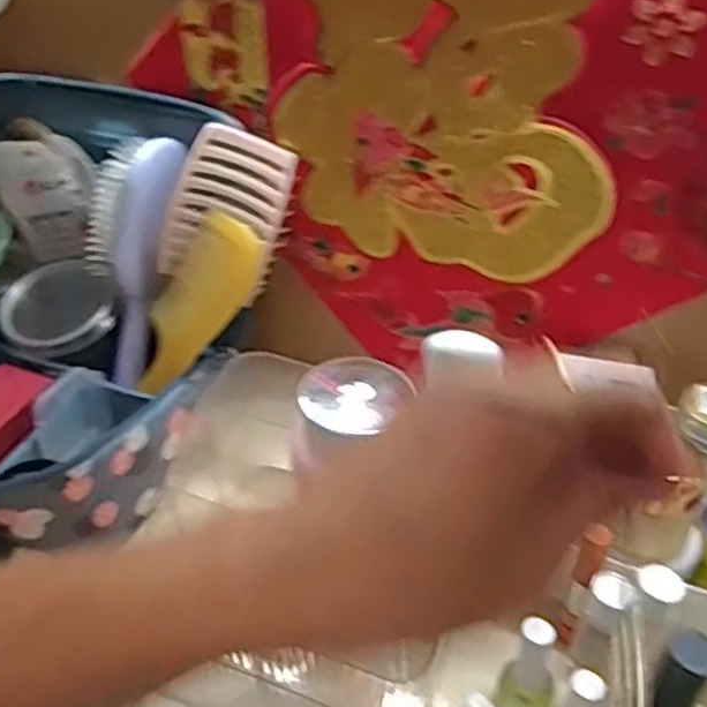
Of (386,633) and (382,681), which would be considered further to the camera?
(382,681)

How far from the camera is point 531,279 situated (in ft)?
1.68

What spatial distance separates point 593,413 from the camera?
0.19 metres

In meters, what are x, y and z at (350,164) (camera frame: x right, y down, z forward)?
(-0.002, -0.121, 0.502)

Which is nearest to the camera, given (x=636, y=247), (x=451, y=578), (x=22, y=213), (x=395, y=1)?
(x=451, y=578)

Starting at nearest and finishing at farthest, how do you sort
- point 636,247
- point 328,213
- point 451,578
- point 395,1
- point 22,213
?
point 451,578, point 395,1, point 636,247, point 328,213, point 22,213

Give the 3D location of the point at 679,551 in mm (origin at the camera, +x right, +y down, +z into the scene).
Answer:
(188, 114, 462)

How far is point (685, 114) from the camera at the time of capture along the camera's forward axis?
1.370ft

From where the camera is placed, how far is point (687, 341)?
19.13 inches

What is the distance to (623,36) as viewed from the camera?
0.40 metres

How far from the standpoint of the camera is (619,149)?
44.0 centimetres

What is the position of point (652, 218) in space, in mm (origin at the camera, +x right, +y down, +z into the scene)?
(173, -78, 459)

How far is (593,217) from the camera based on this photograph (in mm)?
460

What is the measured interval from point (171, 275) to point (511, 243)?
22.9 cm

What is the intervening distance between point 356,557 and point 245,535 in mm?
36

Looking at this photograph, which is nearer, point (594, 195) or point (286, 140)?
point (594, 195)

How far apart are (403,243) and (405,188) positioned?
0.05 metres

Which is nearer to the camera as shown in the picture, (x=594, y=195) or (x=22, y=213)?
(x=594, y=195)

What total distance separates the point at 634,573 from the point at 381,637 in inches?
11.05

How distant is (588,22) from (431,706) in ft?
1.25

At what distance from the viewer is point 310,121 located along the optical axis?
1.617ft

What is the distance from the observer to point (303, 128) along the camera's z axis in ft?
1.63

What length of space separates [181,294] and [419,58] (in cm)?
22.3
